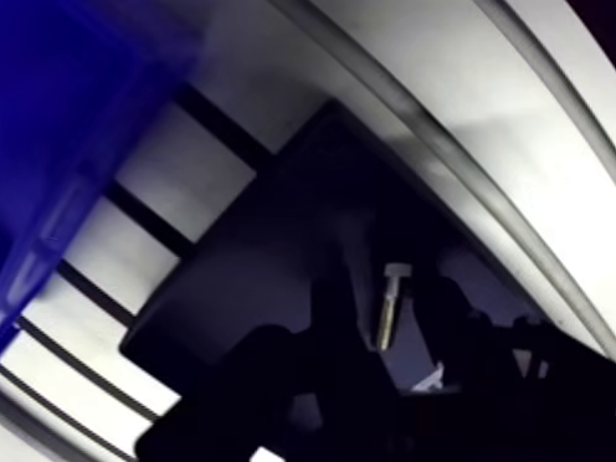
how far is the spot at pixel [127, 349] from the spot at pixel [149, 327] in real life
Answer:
1.5 cm
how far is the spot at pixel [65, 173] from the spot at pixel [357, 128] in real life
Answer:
8.3 cm
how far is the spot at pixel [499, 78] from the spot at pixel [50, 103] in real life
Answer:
17.0 cm
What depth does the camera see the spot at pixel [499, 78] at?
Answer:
15.6 cm
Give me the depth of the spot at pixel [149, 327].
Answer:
17.1 cm
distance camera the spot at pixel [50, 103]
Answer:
16.2 cm
